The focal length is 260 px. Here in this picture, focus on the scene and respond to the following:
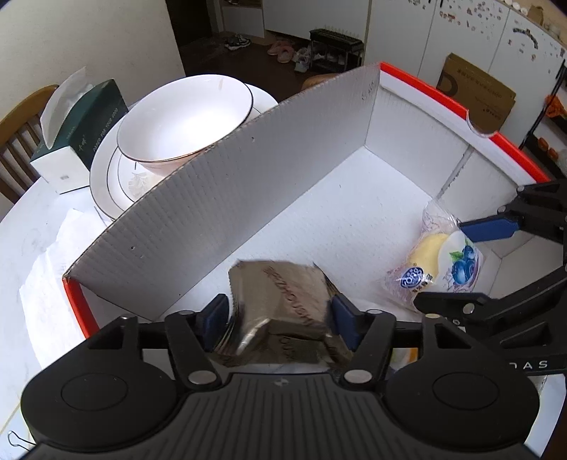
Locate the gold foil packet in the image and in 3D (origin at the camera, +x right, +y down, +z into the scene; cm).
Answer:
(284, 301), at (0.2, 3.3, 13.2)

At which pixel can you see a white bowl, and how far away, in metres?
[184,120], 0.217 metres

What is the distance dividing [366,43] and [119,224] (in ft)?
6.39

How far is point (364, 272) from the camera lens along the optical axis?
211mm

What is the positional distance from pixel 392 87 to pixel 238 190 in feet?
0.54

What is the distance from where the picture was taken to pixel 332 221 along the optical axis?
23.5cm

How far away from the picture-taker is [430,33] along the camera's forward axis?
3.338 feet

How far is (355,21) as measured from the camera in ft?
4.25

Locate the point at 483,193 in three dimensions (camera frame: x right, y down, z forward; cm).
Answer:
(18.3, -3.8, 18.5)

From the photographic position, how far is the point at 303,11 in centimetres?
147.4

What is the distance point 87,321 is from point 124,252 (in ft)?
0.15

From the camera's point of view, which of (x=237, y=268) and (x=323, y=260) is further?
(x=323, y=260)

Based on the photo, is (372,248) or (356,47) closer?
(372,248)

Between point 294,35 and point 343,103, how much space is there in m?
2.19

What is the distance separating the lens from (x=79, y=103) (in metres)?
0.24

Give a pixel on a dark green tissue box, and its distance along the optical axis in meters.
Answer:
(82,131), 0.230 meters

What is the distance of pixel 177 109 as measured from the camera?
213mm

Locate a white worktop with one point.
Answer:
(39,248)

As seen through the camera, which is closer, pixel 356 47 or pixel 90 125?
pixel 90 125

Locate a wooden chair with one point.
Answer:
[18,142]

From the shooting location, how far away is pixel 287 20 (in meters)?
1.64

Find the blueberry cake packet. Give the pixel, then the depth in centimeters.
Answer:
(439,265), 15.3 centimeters

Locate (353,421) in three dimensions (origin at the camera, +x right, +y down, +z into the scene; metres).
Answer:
(0.015, 0.039, 0.044)
